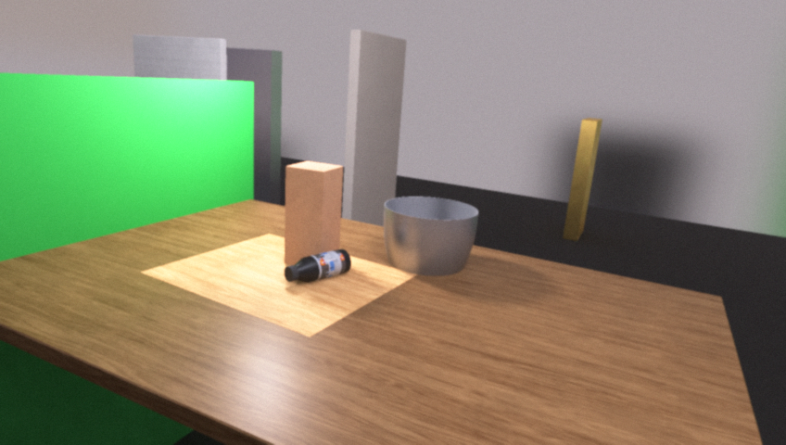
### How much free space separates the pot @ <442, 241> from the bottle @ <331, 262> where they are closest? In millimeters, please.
101 mm.

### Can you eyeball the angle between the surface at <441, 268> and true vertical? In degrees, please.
16°.

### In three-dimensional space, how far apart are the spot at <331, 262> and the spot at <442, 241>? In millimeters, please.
228 mm.

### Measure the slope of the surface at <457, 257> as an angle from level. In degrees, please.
79°.

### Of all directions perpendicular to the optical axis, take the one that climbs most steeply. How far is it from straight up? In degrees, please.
15°.

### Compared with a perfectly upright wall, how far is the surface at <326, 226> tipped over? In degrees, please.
0°.

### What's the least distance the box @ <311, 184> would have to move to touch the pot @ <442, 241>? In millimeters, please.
93 mm.

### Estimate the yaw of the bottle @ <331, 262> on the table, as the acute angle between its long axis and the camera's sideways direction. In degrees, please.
45°.

